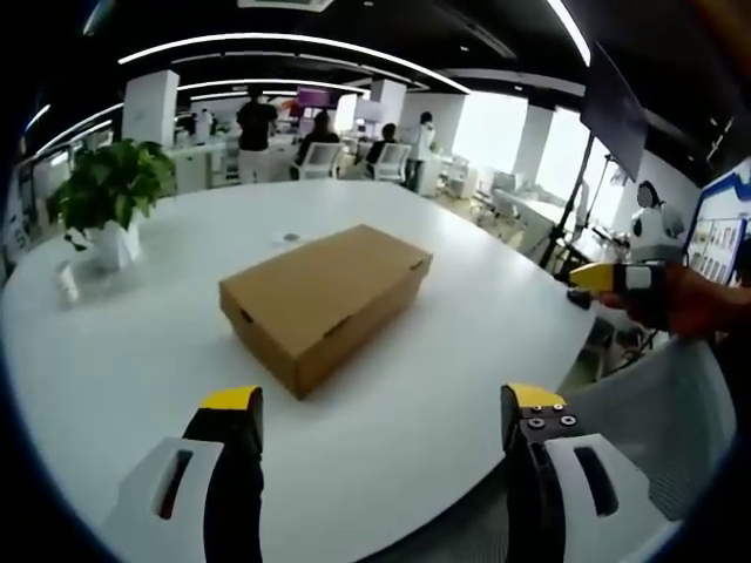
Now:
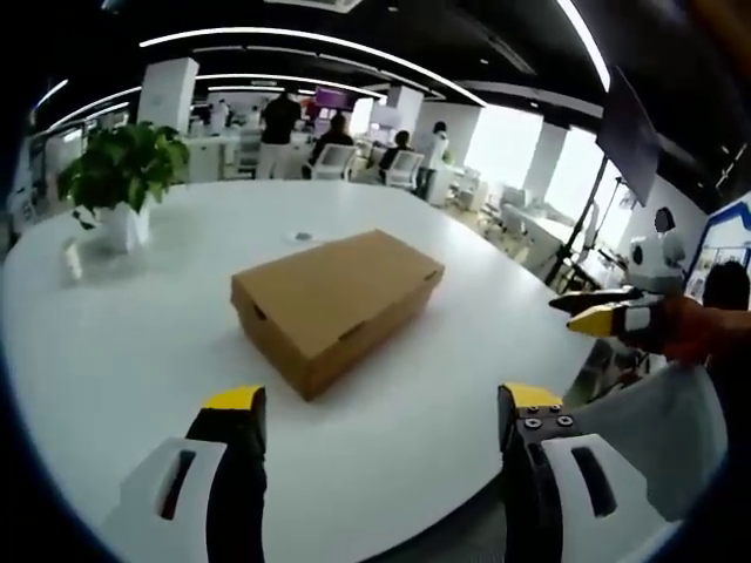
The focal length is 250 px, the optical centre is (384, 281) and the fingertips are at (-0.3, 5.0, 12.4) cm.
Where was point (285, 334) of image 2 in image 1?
[271, 335]
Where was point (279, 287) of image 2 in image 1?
[264, 289]
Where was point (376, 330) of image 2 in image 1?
[361, 325]
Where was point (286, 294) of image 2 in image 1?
[272, 296]
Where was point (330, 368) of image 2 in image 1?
[317, 366]
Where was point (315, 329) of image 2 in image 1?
[300, 328]
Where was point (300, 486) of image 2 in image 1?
[297, 483]
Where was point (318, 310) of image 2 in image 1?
[302, 308]
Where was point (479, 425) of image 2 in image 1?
[476, 416]
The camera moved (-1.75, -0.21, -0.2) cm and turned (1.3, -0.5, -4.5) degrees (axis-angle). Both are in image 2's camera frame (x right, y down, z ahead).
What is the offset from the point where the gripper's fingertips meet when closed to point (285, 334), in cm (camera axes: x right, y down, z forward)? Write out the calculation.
Same point in image 1: (271, 335)
Lens distortion: too large to triangulate
Depth ≈ 22.0 cm
Right of the camera ≈ -9.3 cm
Down from the camera ≈ 5.1 cm
Offset = (right, down, depth) - fingertips = (-9.3, 5.1, 22.0) - (-0.3, 5.0, 12.4) = (-9.0, 0.1, 9.6) cm
Between the fingers? no
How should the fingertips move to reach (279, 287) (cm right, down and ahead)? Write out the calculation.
Same point in image 1: (264, 289)
Lens distortion: too large to triangulate
Depth ≈ 27.3 cm
Right of the camera ≈ -12.1 cm
Down from the camera ≈ 0.8 cm
Offset = (right, down, depth) - fingertips = (-12.1, 0.8, 27.3) - (-0.3, 5.0, 12.4) = (-11.8, -4.2, 14.9) cm
Between the fingers? no
